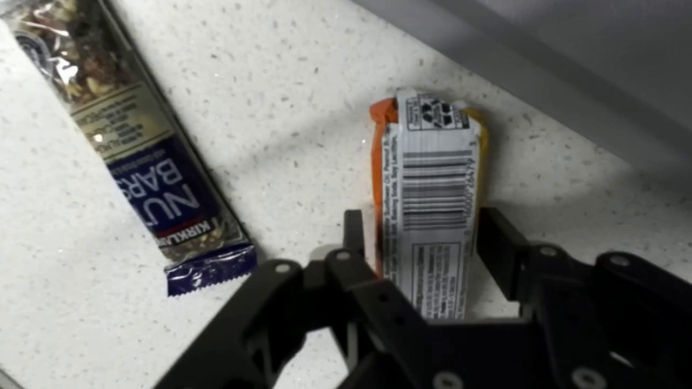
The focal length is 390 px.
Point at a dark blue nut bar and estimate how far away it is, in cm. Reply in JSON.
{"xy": [146, 157], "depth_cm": 16.1}
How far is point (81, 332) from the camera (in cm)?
23.6
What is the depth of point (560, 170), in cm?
16.7
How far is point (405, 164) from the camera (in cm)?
14.3
